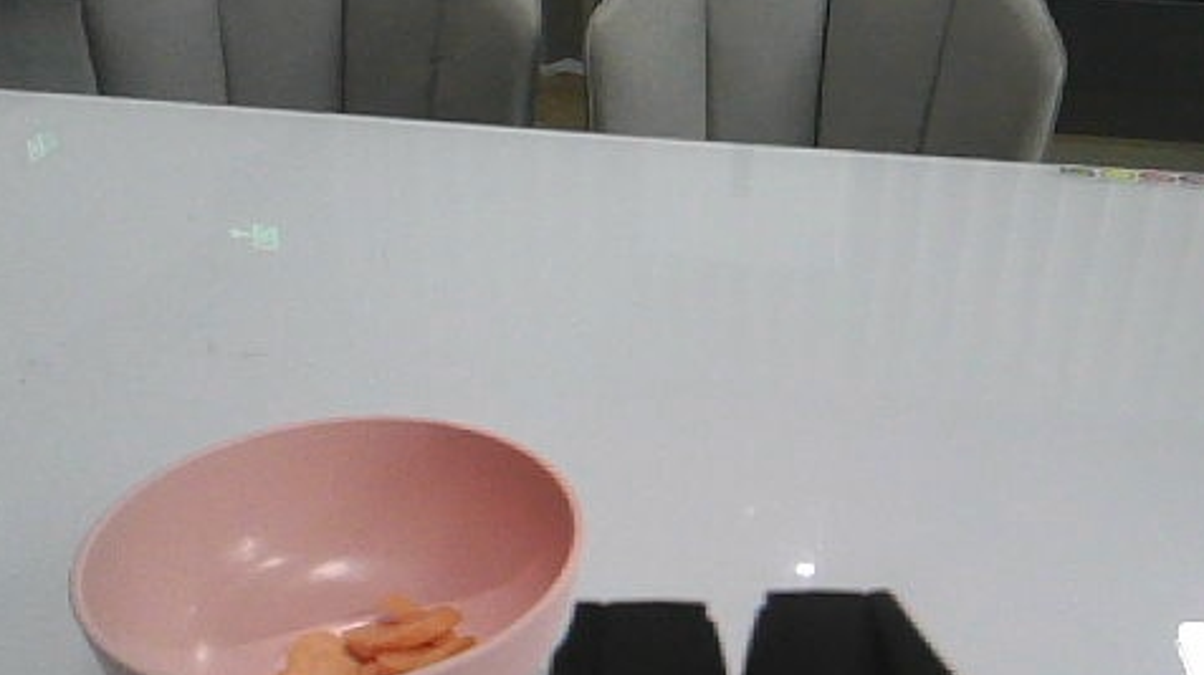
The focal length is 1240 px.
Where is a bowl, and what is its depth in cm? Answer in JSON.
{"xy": [284, 532], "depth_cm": 37.2}
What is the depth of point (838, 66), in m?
1.318
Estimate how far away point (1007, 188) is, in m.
0.836
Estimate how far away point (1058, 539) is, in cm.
46.6
